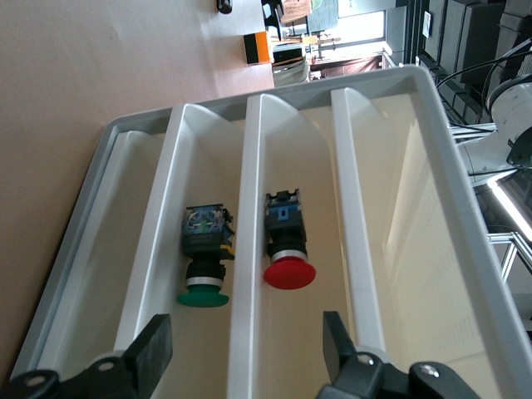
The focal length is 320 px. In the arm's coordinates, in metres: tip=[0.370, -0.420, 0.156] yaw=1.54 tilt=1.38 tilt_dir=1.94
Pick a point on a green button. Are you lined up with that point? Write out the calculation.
Green button: at (205, 258)
Spot straight below the gripper: left of the image
Gap right in the image: about 0.065 m
Gap up in the image: about 0.045 m
Image right, in the arm's axes = (cos(yaw), sin(yaw)) = (cos(1.54), sin(1.54)) = (0.031, 1.000)
Image up, in the arm's axes = (-sin(yaw), cos(yaw)) = (-1.000, 0.031)
Move = gap right * image right + gap up * image up = 0.065 * (0.031, 1.000) + 0.045 * (-1.000, 0.031) = (-0.043, 0.066) m
Goal = tip + move = (0.370, -0.420) + (-0.043, 0.066) = (0.327, -0.354) m
Length of the move = sqrt((-0.043)^2 + 0.066^2) = 0.079 m
Lined up (within 0.02 m)? 0.079 >= 0.02, so no
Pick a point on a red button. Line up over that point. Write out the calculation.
Red button: at (287, 241)
Spot straight below the gripper: left of the image
Gap right in the image: about 0.064 m
Gap up in the image: about 0.054 m
Image right, in the arm's axes = (cos(yaw), sin(yaw)) = (cos(1.54), sin(1.54)) = (0.031, 1.000)
Image up, in the arm's axes = (-sin(yaw), cos(yaw)) = (-1.000, 0.031)
Move = gap right * image right + gap up * image up = 0.064 * (0.031, 1.000) + 0.054 * (-1.000, 0.031) = (-0.052, 0.066) m
Goal = tip + move = (0.370, -0.420) + (-0.052, 0.066) = (0.318, -0.354) m
Length of the move = sqrt((-0.052)^2 + 0.066^2) = 0.084 m
Lined up before the move (within 0.02 m)? 0.084 >= 0.02, so no
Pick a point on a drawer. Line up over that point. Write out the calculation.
Drawer: at (432, 250)
Spot straight below the gripper: left of the image
Gap right in the image: about 0.102 m
Gap up in the image: about 0.048 m
Image right, in the arm's axes = (cos(yaw), sin(yaw)) = (cos(1.54), sin(1.54)) = (0.031, 1.000)
Image up, in the arm's axes = (-sin(yaw), cos(yaw)) = (-1.000, 0.031)
Move = gap right * image right + gap up * image up = 0.102 * (0.031, 1.000) + 0.048 * (-1.000, 0.031) = (-0.045, 0.103) m
Goal = tip + move = (0.370, -0.420) + (-0.045, 0.103) = (0.325, -0.317) m
Length of the move = sqrt((-0.045)^2 + 0.103^2) = 0.112 m
Lined up before the move (within 0.02 m)? 0.112 >= 0.02, so no
